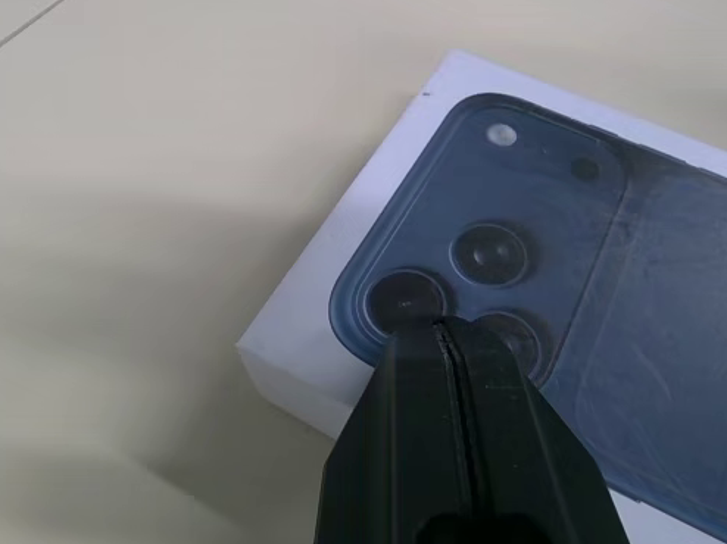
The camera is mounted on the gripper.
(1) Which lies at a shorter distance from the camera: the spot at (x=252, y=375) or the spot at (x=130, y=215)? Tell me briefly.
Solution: Should be the spot at (x=252, y=375).
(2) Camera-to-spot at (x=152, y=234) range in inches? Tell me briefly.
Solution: 5.1 inches from the camera.
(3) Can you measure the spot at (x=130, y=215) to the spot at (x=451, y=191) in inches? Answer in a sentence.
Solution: The distance is about 2.8 inches.
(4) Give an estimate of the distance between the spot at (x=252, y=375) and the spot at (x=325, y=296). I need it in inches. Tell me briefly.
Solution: About 0.8 inches.
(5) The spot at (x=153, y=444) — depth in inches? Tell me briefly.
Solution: 4.2 inches or so.
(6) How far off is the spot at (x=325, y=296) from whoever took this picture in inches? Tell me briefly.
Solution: Close to 4.1 inches.
